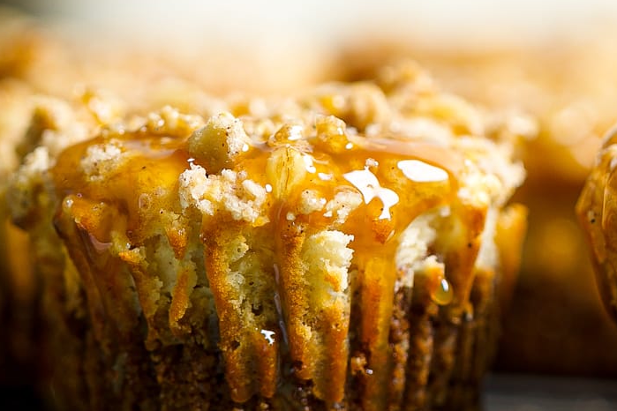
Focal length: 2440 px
Depth of the baked pastry cup at <275, 271> from the viewer? Reply in plain English.
Looking through the camera, the baked pastry cup at <275, 271> is about 34.0 centimetres away.
